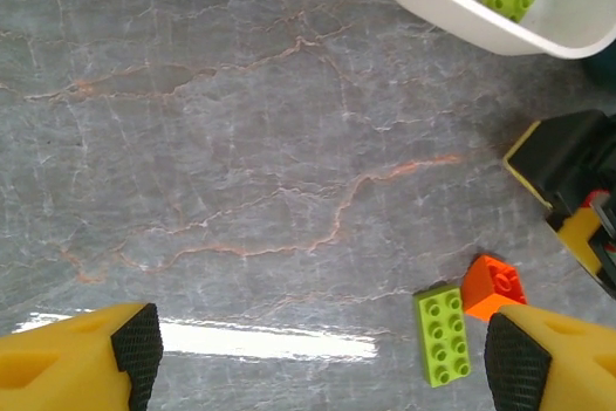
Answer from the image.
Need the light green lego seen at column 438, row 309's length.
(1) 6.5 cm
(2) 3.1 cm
(1)
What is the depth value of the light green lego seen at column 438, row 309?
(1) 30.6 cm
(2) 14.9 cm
(1)
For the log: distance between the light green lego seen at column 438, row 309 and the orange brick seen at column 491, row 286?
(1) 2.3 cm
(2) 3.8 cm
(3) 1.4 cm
(2)
